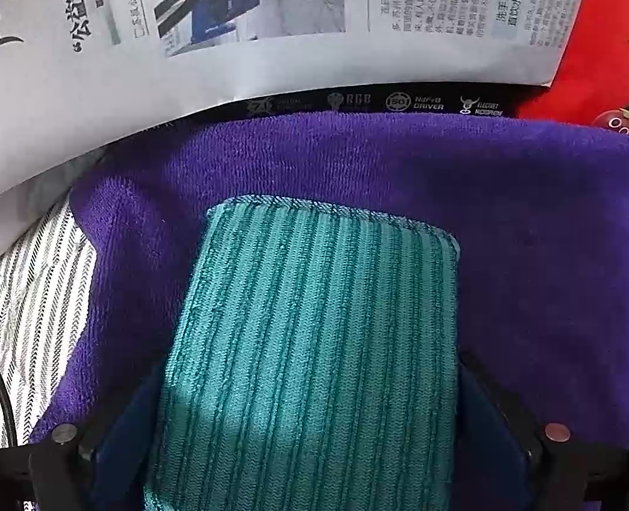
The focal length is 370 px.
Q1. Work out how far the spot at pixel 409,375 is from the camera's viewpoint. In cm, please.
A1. 9.5 cm or so.

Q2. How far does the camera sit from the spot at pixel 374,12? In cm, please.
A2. Somewhere near 10.0 cm.

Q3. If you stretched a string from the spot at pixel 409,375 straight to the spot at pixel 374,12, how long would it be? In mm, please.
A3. Around 112 mm, point to point.

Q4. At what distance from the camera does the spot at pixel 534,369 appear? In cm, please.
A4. 11.1 cm or so.

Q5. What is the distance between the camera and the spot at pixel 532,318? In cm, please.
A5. The spot at pixel 532,318 sits about 12.0 cm away.

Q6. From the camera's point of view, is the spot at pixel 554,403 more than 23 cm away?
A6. No.

